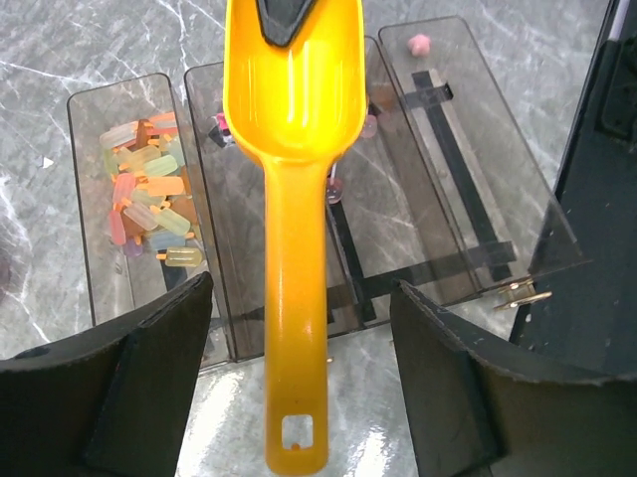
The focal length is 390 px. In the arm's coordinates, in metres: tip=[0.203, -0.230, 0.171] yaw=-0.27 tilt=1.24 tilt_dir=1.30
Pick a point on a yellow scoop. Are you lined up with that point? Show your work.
Yellow scoop: pixel (296, 179)
Where the gripper would land, going straight down: (301, 287)
Gap right in the image ≈ -0.003 m
Gap up in the image ≈ 0.037 m
Image right, in the arm's axes = (cos(yaw), sin(yaw)) = (cos(-0.27), sin(-0.27)) = (0.964, -0.267)
Image up, in the arm's axes = (-sin(yaw), cos(yaw)) = (0.267, 0.964)
Move = gap right × image right + gap up × image up = -0.003 × (0.964, -0.267) + 0.037 × (0.267, 0.964) = (0.007, 0.036) m
Target = tip + move = (0.203, -0.230) + (0.007, 0.036) = (0.210, -0.194) m
Distance to move = √(0.007² + 0.036²) = 0.037 m
Lined up (within 0.02 m)? 0.037 ≥ 0.02, so no
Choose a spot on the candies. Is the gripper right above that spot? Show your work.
Candies: pixel (150, 194)
Where the gripper would land, going straight down: (301, 287)
Gap right in the image ≈ -0.130 m
Gap up in the image ≈ 0.109 m
Image right, in the arm's axes = (cos(yaw), sin(yaw)) = (cos(-0.27), sin(-0.27)) = (0.964, -0.267)
Image up, in the arm's axes = (-sin(yaw), cos(yaw)) = (0.267, 0.964)
Move = gap right × image right + gap up × image up = -0.130 × (0.964, -0.267) + 0.109 × (0.267, 0.964) = (-0.096, 0.140) m
Target = tip + move = (0.203, -0.230) + (-0.096, 0.140) = (0.107, -0.090) m
Distance to move = √((-0.096)² + 0.140²) = 0.170 m
Lined up (within 0.02 m)? 0.170 ≥ 0.02, so no
